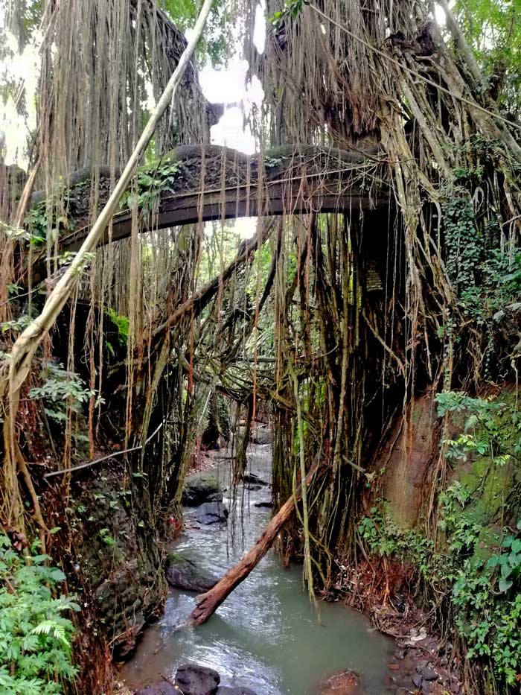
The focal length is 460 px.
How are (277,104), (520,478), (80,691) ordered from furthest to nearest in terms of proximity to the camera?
(277,104) > (520,478) > (80,691)

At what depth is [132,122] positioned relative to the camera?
334 cm

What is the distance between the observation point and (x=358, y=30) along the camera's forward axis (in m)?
3.82

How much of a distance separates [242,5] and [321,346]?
2814mm

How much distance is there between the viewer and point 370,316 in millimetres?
4383

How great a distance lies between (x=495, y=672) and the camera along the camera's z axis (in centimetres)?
257

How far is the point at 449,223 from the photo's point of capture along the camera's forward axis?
343 cm

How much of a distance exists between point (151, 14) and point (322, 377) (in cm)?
340

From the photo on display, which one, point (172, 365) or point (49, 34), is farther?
point (172, 365)

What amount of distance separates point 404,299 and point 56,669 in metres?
3.53

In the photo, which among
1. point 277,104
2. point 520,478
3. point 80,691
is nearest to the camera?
point 80,691

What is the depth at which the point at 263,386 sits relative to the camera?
195 inches

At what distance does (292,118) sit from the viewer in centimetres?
384

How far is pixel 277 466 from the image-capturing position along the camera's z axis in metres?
5.13

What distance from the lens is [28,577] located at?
206 cm

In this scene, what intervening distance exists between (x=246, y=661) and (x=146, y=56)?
469 cm

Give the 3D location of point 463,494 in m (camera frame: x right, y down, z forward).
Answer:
(1.35, 0.98, 3.09)

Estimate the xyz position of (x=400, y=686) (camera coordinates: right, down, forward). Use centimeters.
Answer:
(91, 220, 301)

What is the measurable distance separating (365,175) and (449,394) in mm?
1716

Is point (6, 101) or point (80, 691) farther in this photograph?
point (6, 101)

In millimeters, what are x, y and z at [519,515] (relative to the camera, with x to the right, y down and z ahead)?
(1541, 999, 2754)

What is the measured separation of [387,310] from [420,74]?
198 cm

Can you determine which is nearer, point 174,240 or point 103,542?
point 103,542
